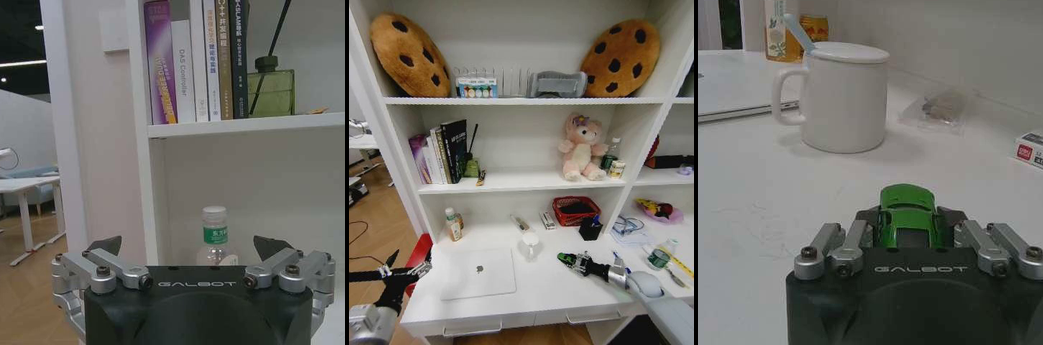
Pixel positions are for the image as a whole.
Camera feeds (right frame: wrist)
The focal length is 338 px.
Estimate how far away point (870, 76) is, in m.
0.316
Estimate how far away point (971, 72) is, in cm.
60.6
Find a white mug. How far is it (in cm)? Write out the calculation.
Position in the image: (837, 98)
Endpoints: (772, 94), (885, 99)
Size in the image = sqrt((885 - 772)^2 + (99 - 94)^2) = 113 px
Actual size: about 10.8 cm
Distance = focal length * actual size / size in the image = 338 * 10.8 / 113 = 32.3 cm
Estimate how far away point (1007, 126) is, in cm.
46.5
